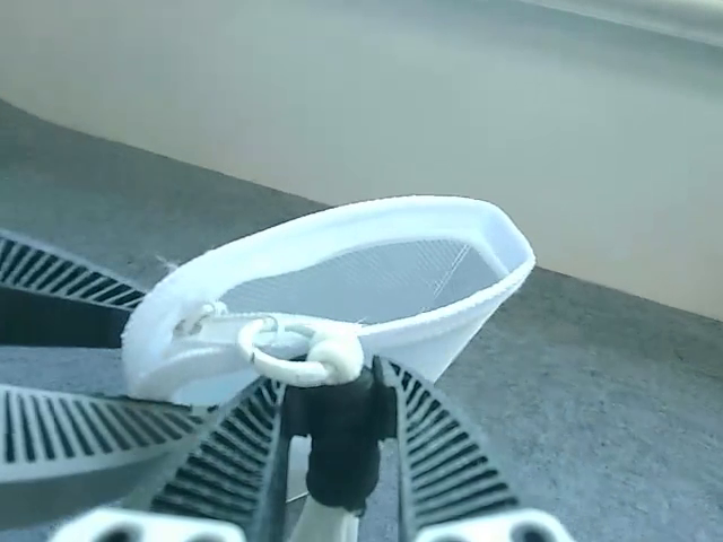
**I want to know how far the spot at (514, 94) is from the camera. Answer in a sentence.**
The camera is 0.461 metres from the spot at (514, 94).

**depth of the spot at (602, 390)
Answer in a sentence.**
It's roughly 0.400 metres from the lens.

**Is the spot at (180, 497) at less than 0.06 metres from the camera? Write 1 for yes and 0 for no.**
0

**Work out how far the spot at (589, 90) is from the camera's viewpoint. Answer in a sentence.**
It's about 0.442 metres away.

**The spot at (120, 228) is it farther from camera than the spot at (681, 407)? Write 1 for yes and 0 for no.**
1

